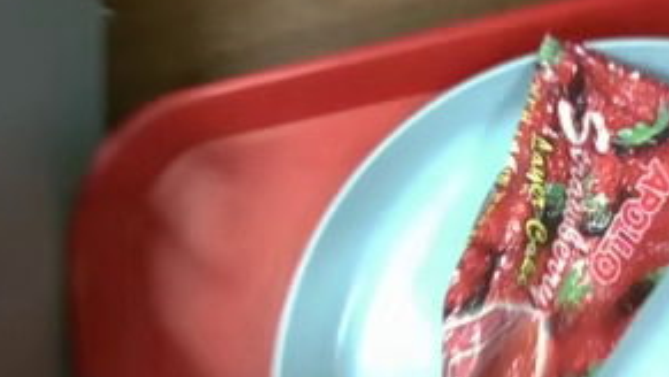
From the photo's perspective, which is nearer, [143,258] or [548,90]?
[548,90]

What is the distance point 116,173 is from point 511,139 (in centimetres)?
12.7

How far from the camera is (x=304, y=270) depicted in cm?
20.3

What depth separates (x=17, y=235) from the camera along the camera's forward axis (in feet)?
0.771

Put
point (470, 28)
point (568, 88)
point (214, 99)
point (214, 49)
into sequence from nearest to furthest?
point (568, 88), point (470, 28), point (214, 99), point (214, 49)

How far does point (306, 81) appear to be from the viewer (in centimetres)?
21.6

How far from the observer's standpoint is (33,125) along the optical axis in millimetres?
241

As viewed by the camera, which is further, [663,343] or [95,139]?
[95,139]

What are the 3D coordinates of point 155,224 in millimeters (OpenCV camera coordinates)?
(-55, 11, 251)

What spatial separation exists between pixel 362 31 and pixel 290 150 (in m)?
0.042

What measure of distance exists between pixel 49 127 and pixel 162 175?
0.116 feet

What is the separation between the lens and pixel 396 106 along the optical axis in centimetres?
21.5

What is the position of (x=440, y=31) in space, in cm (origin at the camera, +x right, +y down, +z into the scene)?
(2.9, -4.3, 19.9)

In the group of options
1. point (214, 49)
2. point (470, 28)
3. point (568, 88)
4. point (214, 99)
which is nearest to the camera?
point (568, 88)

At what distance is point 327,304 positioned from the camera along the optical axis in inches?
8.10

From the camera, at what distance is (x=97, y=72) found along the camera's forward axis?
26.1 cm

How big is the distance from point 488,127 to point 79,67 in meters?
0.139

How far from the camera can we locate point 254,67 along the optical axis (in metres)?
0.242

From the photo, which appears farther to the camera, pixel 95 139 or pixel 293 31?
pixel 95 139

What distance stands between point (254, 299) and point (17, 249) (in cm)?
6.8

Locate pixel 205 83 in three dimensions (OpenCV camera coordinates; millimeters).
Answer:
(-40, -34, 250)

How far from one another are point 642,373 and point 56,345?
0.170 m

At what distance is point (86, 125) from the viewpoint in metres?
0.257
